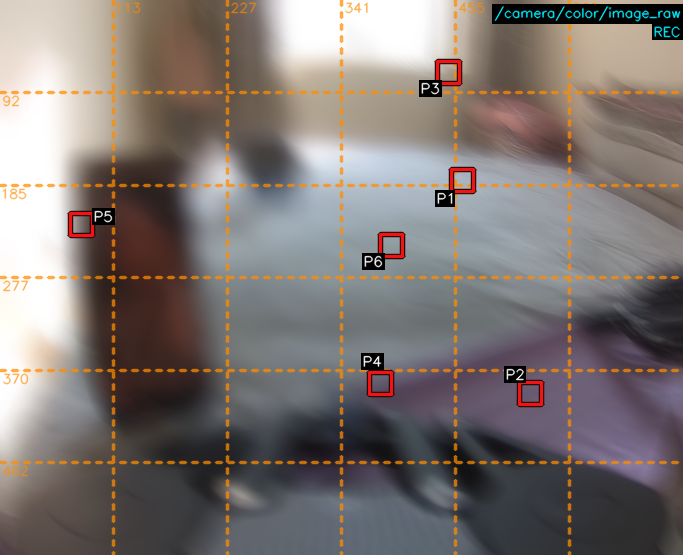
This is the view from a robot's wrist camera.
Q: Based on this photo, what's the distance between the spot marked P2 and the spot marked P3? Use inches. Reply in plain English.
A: Measured point to point, the spot marked P2 and the spot marked P3 are 105.2 inches apart.
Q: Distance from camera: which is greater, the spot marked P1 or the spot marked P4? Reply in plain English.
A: Of the spot marked P1 and the spot marked P4, the camera is farther from the spot marked P1.
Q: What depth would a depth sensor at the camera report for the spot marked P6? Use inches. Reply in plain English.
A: From where the picture was taken, the spot marked P6 is about 16.1 inches away.
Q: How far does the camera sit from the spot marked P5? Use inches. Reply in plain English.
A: The spot marked P5 is at a depth of 6.2 inches.
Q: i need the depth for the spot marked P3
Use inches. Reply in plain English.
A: The estimated depth of the spot marked P3 from the camera is 86.1 inches.
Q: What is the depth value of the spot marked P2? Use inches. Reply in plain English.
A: The depth of the spot marked P2 is 7.2 inches.
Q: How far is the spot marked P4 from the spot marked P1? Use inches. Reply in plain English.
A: Going straight from the spot marked P4 to the spot marked P1 covers 29.8 inches.
